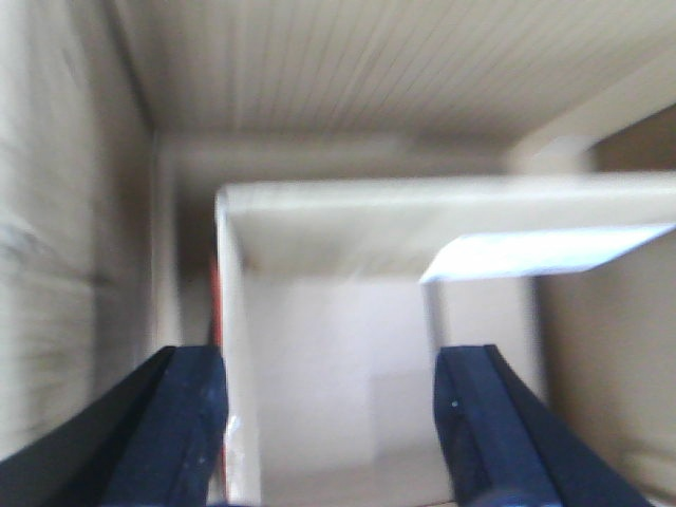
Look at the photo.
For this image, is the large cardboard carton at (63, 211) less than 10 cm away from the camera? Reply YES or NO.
NO
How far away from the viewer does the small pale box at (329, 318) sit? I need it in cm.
30.7 cm
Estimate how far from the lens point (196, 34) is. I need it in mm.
200 mm
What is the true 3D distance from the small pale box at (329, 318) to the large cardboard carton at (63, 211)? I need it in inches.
7.0 in
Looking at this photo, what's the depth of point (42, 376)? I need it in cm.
15.1 cm
